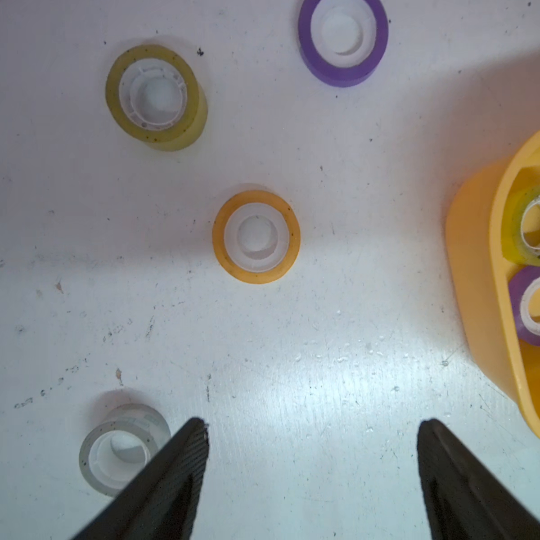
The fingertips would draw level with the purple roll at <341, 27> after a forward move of 6 inches.
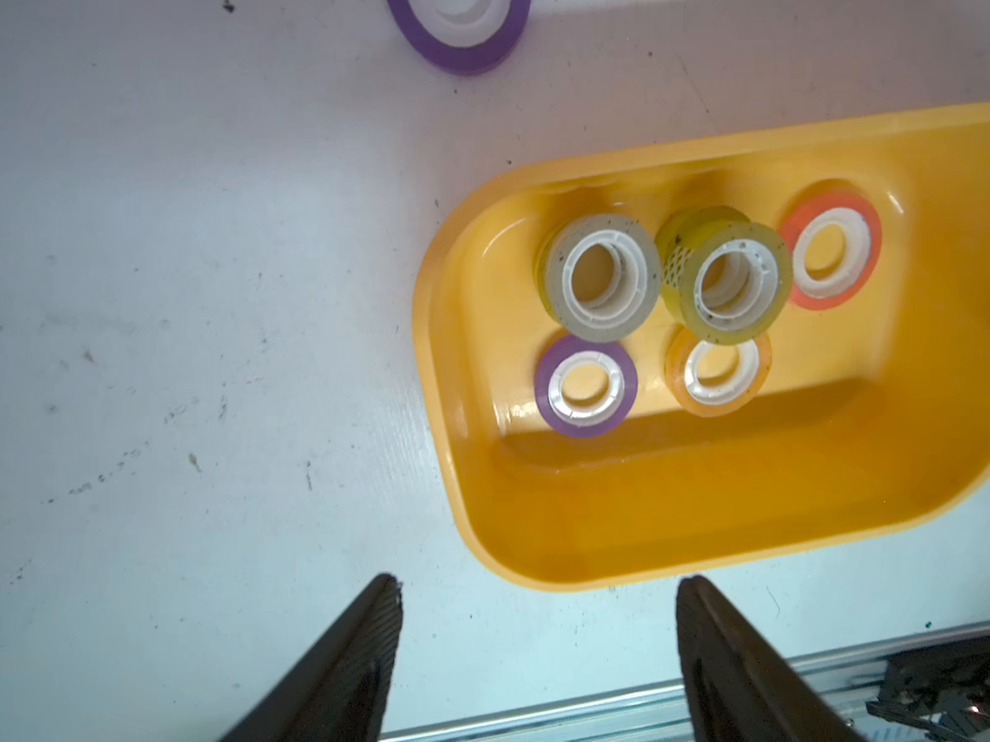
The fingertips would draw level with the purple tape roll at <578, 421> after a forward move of 5 inches.
